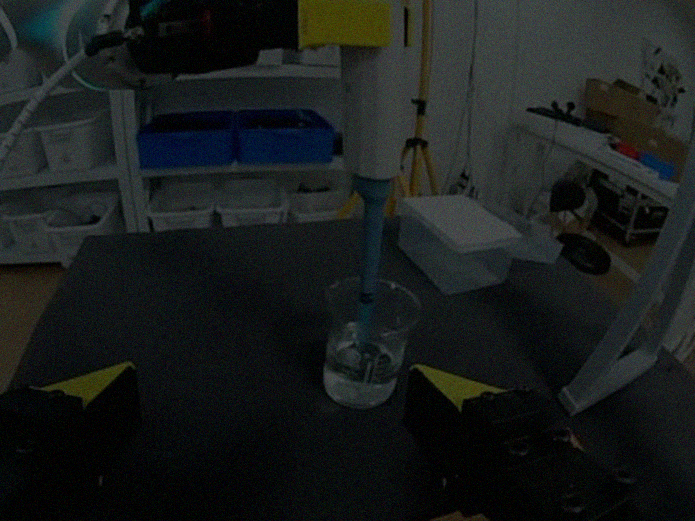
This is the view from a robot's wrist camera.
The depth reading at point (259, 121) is 1.87 meters.
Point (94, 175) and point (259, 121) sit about 0.90 meters from each other.
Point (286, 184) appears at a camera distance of 2.09 meters.
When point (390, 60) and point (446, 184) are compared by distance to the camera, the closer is point (390, 60).
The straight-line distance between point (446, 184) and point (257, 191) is 1.32 meters.
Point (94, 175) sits 1.37 meters from the camera.
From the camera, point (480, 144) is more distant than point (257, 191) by 0.56 meters.
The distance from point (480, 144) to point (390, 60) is 2.62 meters.
